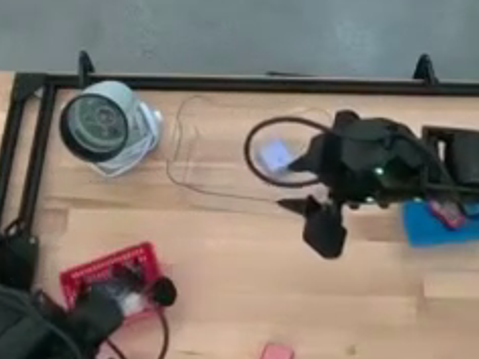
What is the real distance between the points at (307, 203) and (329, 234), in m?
0.048
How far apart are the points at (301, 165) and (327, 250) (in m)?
0.141
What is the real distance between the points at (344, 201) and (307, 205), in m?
0.046
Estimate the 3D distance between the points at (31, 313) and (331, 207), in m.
0.359
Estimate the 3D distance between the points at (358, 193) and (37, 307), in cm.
37.5
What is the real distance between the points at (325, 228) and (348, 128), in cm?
13.8
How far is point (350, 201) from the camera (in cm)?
78.4
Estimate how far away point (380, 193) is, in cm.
74.8
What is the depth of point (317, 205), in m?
0.789
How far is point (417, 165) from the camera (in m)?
0.694
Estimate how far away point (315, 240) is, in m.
0.751
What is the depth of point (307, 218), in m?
0.766
